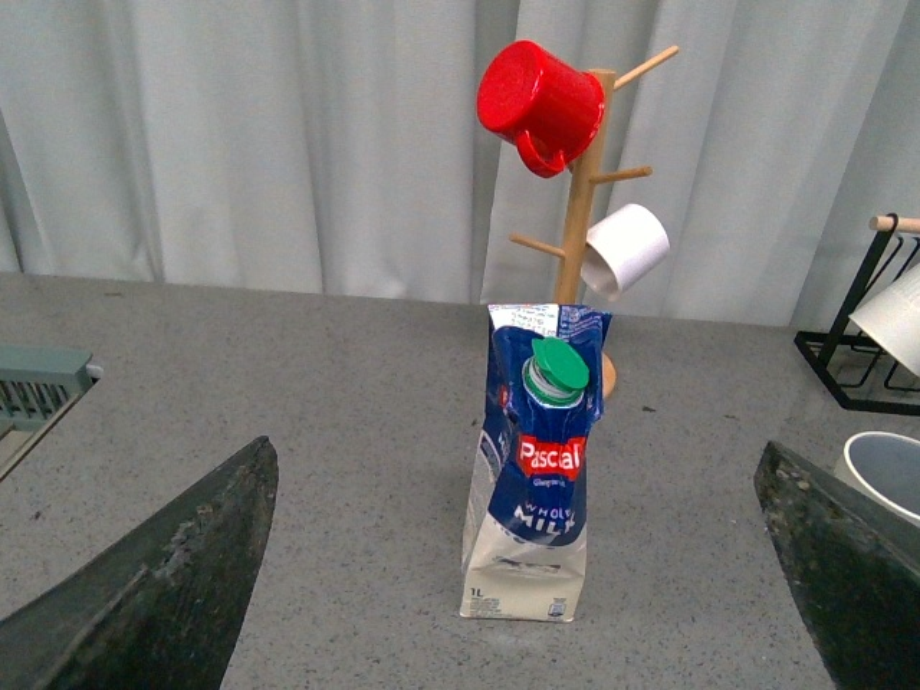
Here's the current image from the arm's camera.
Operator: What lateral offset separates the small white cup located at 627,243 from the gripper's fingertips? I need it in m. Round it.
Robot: right by 0.14
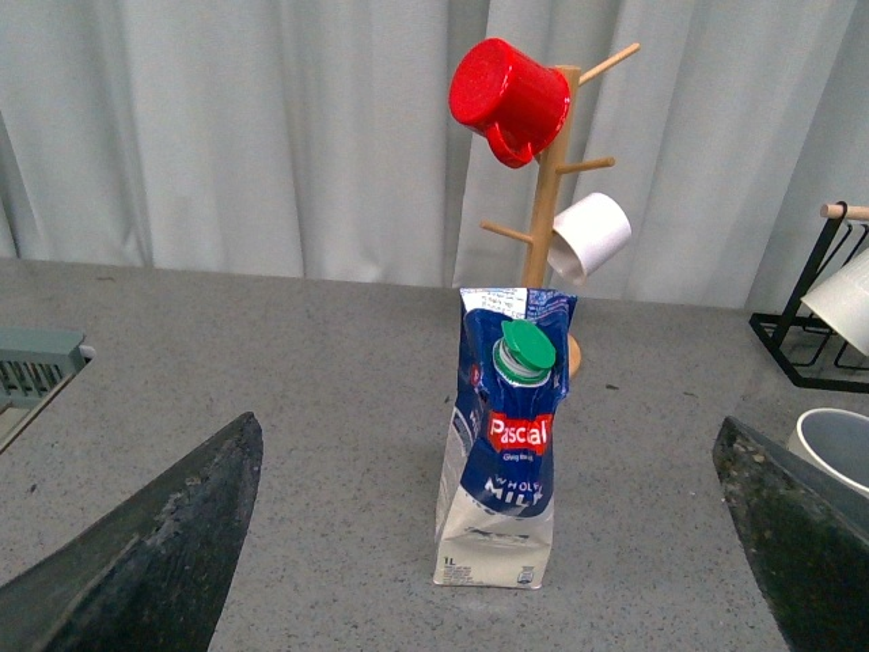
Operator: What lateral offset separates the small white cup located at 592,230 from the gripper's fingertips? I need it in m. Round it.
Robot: right by 0.14
